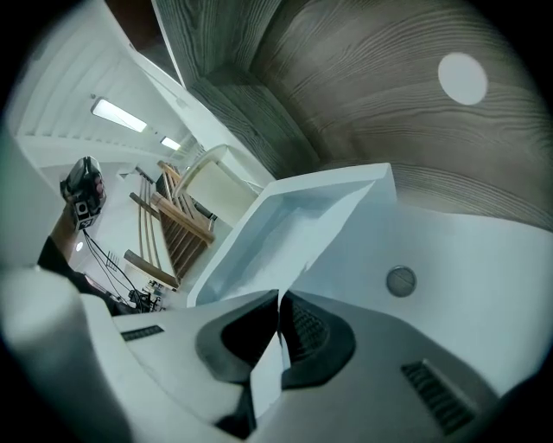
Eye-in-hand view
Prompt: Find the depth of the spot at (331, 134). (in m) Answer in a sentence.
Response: From where the picture was taken, the spot at (331, 134) is about 0.222 m away.

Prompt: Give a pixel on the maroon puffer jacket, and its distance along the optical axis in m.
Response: I'd need a view that shows the maroon puffer jacket, and this one doesn't.

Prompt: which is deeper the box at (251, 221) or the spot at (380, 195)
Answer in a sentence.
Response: Ranking the box at (251, 221) and the spot at (380, 195) by depth, the farther comes out as the box at (251, 221).

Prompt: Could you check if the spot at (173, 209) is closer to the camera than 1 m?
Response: no

